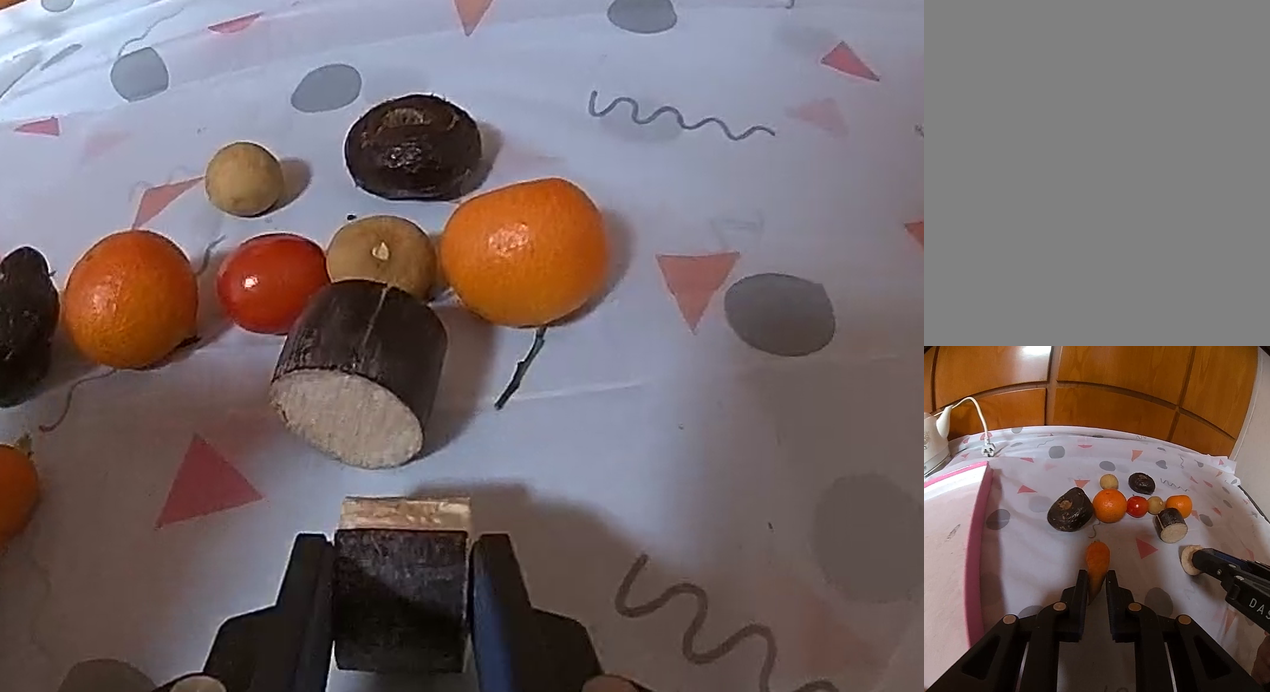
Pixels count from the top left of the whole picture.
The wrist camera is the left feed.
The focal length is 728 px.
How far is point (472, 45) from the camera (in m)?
0.284
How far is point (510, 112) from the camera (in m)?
0.252
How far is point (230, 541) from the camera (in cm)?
15.6
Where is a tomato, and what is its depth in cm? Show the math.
Pixel: (274, 280)
Edges: (232, 324), (303, 238)
Size in the image = √((303 - 232)² + (324 - 238)²) = 112 px
Actual size ≈ 3.0 cm
Distance = focal length × actual size / size in the image = 728 × 3.0 / 112 = 19.5 cm
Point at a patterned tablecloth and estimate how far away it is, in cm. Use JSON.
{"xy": [829, 198], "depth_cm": 19.3}
